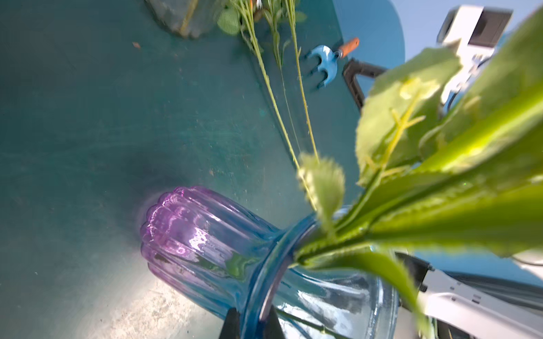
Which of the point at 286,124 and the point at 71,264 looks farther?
the point at 286,124

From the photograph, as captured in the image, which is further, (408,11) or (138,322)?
(408,11)

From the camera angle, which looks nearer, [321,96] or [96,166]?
[96,166]

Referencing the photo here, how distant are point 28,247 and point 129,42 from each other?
0.761ft

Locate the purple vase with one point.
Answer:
(195, 234)

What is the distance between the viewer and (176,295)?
11.39 inches

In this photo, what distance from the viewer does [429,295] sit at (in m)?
0.401

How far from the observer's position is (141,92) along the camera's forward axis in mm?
273

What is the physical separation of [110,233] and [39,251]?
61mm

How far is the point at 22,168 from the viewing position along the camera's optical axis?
0.198 meters

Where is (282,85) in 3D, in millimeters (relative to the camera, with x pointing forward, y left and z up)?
(434, -16, 143)

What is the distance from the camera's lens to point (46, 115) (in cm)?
21.2

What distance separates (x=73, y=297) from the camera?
218 millimetres

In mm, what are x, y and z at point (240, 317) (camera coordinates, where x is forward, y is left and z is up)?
(83, 12, -51)

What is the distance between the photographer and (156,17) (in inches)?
11.27

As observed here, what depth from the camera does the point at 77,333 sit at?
0.719 feet

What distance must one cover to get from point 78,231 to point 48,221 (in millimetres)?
27

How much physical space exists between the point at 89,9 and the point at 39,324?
31.1 cm
